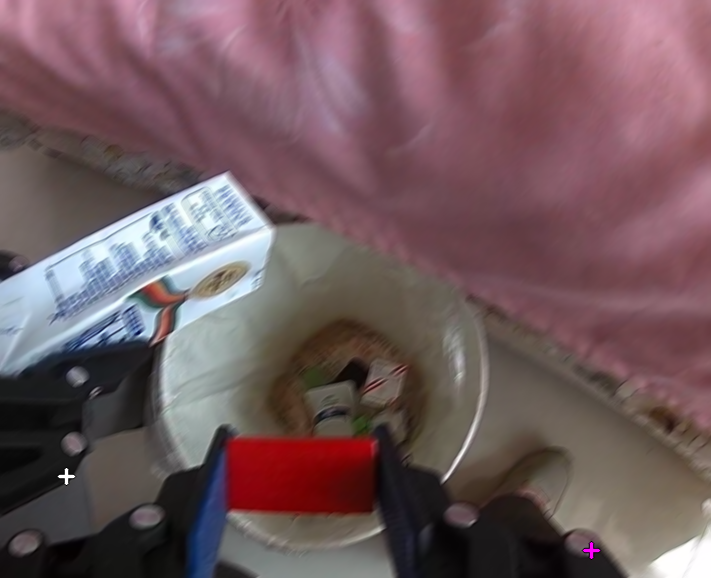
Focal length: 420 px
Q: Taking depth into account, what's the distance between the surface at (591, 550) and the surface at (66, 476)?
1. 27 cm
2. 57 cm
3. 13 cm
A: 3
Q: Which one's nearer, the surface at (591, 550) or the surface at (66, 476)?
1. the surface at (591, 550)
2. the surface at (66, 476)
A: 1
